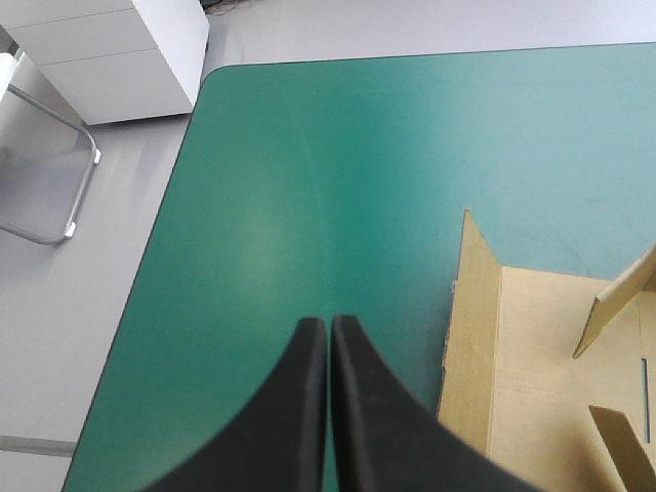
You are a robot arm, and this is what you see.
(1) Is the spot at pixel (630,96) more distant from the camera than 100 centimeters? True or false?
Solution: false
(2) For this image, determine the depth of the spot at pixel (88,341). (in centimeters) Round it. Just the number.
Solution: 157
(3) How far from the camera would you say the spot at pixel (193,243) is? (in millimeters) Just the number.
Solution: 502
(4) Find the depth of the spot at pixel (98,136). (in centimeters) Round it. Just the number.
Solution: 204
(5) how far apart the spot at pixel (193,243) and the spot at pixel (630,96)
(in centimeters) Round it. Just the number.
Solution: 45
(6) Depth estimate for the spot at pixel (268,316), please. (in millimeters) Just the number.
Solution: 448
